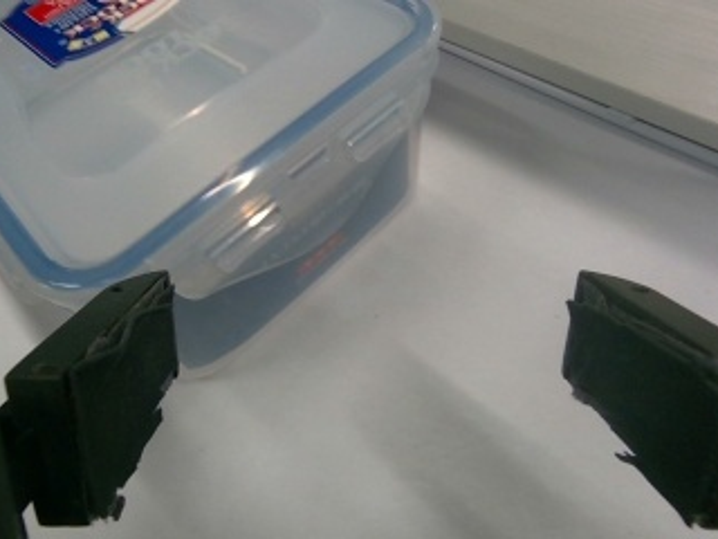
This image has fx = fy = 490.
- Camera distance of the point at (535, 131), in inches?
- 7.8 in
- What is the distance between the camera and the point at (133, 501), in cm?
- 13.5 cm
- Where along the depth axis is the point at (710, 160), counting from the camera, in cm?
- 18.0 cm
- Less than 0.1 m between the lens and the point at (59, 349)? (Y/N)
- Y
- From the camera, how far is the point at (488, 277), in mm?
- 167 mm
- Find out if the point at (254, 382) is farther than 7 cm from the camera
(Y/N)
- Y
